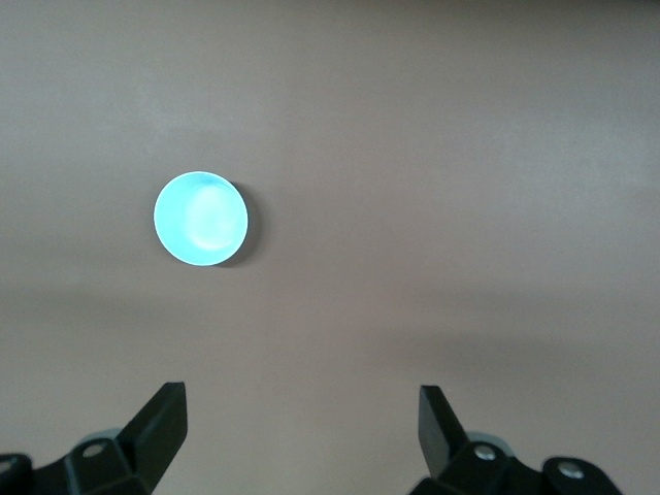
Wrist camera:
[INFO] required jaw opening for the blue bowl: 4.6 inches
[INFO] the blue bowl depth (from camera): 21.4 inches
